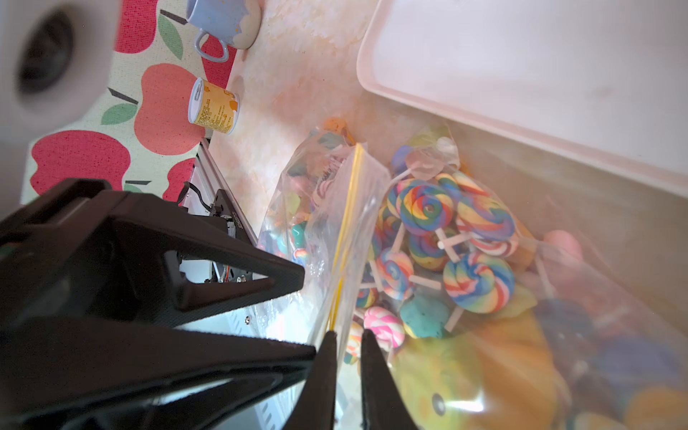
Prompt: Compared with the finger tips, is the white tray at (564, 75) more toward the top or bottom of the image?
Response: top

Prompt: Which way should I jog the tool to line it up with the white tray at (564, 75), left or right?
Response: right

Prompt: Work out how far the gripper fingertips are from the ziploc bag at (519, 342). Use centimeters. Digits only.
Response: 7.4

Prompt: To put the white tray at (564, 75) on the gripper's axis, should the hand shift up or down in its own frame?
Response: up

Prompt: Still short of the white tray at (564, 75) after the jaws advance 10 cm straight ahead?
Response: nope

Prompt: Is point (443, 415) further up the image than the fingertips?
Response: nope

